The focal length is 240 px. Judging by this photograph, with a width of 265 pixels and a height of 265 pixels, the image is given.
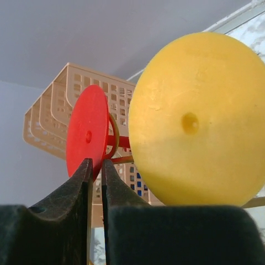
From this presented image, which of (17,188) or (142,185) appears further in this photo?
(17,188)

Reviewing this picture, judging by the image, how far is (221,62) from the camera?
91 millimetres

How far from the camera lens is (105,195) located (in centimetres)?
8.8

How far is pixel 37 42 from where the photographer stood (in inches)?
22.16

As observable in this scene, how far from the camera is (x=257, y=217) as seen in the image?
408 mm

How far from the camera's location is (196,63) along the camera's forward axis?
99 mm

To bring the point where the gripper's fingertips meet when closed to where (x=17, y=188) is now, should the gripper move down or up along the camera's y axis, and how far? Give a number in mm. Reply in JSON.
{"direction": "down", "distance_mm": 154}

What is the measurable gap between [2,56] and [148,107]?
639 mm

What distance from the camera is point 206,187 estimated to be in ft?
0.31

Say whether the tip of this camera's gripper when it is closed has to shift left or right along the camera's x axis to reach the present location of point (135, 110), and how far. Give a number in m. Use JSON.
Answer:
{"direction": "right", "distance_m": 0.022}

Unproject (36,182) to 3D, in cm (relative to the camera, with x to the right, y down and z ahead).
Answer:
(-31.1, 16.2, 74.9)

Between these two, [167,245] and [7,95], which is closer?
[167,245]

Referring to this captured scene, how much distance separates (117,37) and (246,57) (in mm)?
530

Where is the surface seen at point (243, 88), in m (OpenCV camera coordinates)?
(0.037, -0.015, 0.084)

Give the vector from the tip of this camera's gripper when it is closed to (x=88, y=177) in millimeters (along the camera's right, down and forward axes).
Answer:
(0, 2, -35)

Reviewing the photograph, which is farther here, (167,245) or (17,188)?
(17,188)

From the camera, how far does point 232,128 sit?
0.09m

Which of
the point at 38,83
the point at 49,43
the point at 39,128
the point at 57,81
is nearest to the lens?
the point at 57,81

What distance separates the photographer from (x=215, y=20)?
0.53m

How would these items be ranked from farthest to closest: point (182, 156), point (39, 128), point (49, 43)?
point (39, 128) > point (49, 43) > point (182, 156)

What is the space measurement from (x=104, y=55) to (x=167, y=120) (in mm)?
577

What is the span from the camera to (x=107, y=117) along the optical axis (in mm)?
144

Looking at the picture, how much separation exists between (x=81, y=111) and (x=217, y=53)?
109 mm

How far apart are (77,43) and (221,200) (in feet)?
1.88

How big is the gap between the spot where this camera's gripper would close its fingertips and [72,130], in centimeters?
4.9

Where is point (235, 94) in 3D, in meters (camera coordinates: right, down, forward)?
(0.035, -0.013, 0.087)

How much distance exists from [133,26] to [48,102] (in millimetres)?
259
